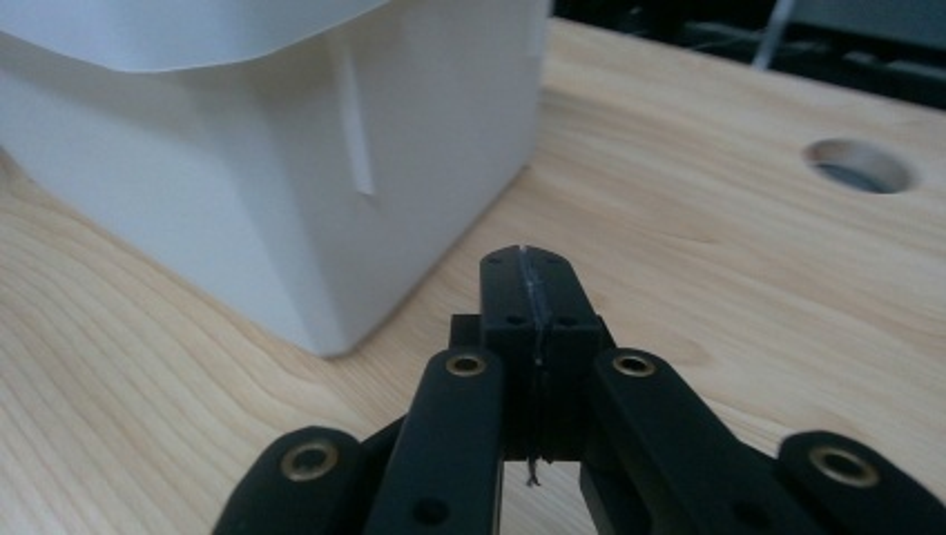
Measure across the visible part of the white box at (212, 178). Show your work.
Real span: about 23.1 cm
Edge pixels: (34, 178), (512, 178)
Span in pixels = 512 - 34 = 478 px
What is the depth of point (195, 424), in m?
0.16
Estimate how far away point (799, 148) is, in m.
0.27
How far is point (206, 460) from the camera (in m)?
0.15
